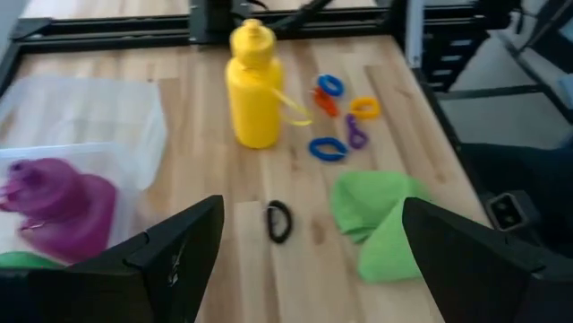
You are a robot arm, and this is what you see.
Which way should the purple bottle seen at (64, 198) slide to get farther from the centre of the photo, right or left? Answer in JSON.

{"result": "left"}

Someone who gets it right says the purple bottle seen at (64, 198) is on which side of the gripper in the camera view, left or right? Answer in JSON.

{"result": "left"}

